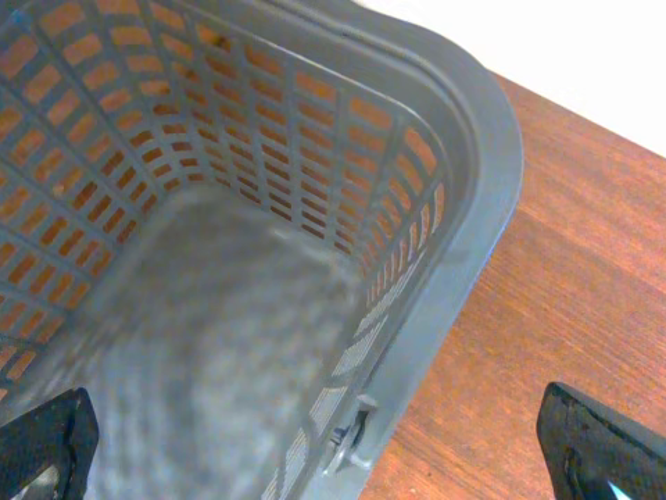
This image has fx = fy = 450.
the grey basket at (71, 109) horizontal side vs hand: left
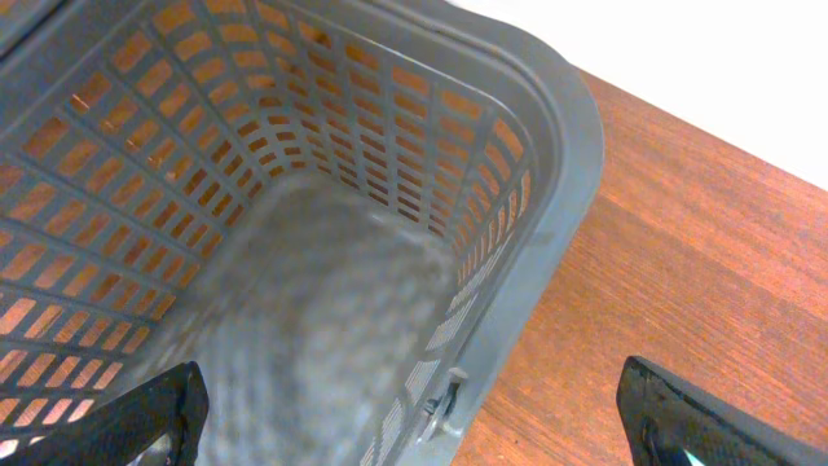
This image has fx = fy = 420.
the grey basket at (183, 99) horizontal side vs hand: left
